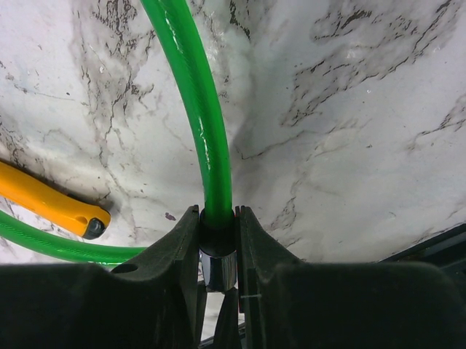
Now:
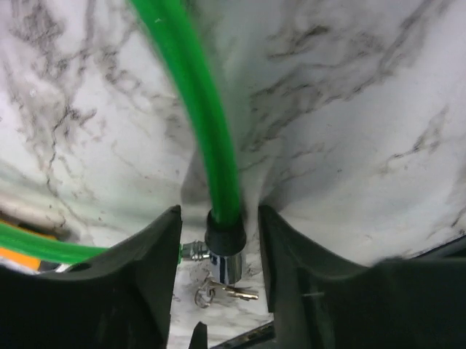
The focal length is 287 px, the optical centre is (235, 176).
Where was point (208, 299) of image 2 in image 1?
hidden
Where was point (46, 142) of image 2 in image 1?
[105, 115]
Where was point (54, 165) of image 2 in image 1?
[108, 137]
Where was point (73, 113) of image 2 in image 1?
[134, 88]
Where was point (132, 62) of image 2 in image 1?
hidden
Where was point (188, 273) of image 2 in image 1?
hidden
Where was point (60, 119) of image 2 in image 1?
[122, 93]
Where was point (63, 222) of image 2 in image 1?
[108, 193]
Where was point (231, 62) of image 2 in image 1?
[281, 42]
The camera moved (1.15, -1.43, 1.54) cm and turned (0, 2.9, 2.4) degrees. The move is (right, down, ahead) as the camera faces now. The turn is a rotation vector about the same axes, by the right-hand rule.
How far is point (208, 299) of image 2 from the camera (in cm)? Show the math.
Match in image 1: hidden, so can't triangulate
Estimated depth ≈ 24.6 cm
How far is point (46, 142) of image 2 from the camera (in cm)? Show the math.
Match in image 1: (105, 115)
Lens distortion: small
Without the rotation = (105, 115) rotated by (0, -2.9, -2.4) degrees = (85, 119)
Disparity in x = 85 − 46 = 39 px
Pixels from centre = 85 − 235 = -150 px
Depth = (focal length × move right − pixels from centre × move ahead) ÷ disparity = (287 × 1.15 − (-150) × 1.54) ÷ 39 = (330.05 − (-231)) ÷ 39 = 561.05 ÷ 39 = 14.4 cm
